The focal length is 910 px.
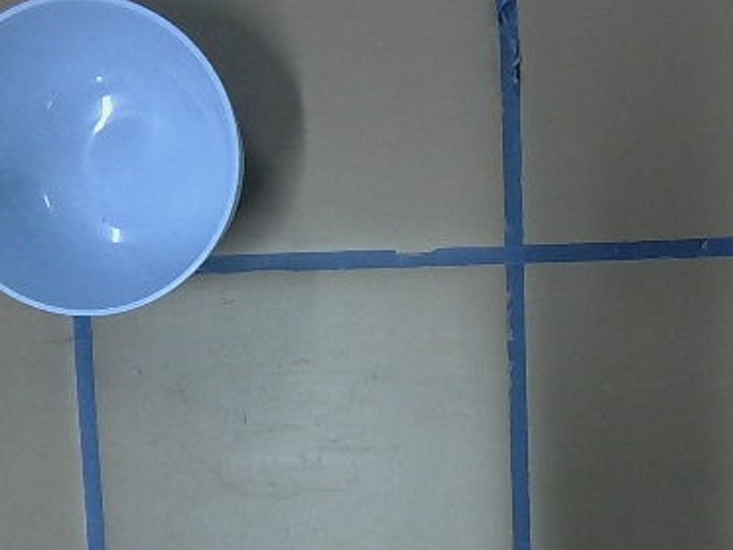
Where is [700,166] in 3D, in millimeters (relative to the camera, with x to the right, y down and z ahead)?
(177, -58, 474)

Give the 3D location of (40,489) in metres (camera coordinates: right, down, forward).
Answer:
(-0.184, 0.122, 0.530)

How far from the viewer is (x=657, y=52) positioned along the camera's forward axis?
0.474 meters

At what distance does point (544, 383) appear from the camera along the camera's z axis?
0.491 m

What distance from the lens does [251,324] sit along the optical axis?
510mm

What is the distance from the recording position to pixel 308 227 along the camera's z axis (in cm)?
50.3

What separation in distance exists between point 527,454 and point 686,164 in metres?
0.178

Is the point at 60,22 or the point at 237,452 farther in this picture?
the point at 237,452

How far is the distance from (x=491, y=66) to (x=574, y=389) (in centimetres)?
17.9

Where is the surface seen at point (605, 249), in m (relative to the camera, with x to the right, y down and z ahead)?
(0.128, -0.014, 0.483)

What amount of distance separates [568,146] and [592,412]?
145 millimetres

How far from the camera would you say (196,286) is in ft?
1.682

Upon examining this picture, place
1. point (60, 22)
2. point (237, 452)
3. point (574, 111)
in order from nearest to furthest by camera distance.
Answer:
point (60, 22)
point (574, 111)
point (237, 452)

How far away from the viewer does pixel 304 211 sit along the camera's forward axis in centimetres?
50.2

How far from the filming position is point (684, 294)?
1.570ft

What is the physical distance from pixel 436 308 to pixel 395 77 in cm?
12.5

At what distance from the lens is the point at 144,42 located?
0.458m

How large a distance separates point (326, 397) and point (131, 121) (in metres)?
0.180

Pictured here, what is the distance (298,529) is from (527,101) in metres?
0.267

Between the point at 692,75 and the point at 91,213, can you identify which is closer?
the point at 692,75

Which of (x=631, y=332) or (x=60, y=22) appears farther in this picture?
(x=631, y=332)

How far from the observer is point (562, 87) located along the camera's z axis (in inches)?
18.95

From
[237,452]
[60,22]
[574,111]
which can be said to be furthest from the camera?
[237,452]
